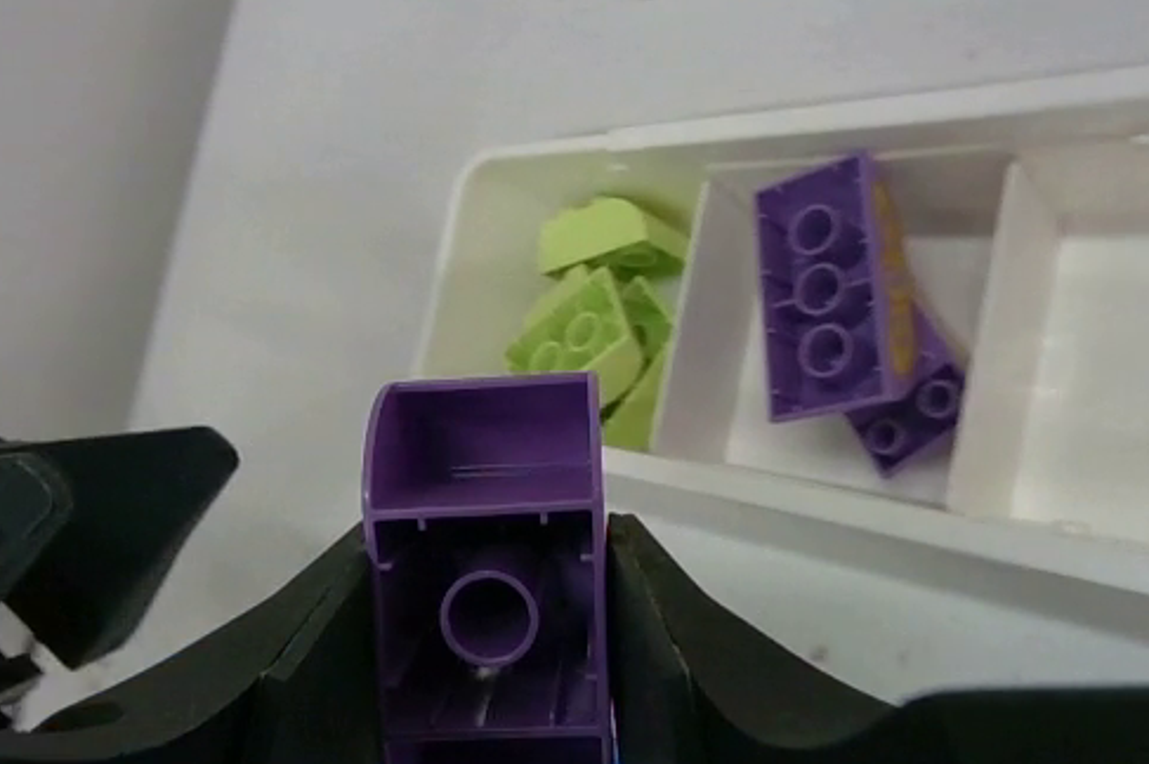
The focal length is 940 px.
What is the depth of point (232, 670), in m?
0.087
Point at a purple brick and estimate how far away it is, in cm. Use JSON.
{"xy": [480, 468], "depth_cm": 14.2}
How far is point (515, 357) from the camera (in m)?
0.307
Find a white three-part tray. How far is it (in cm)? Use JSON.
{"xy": [1093, 218], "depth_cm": 22.4}
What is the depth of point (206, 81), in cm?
72.2
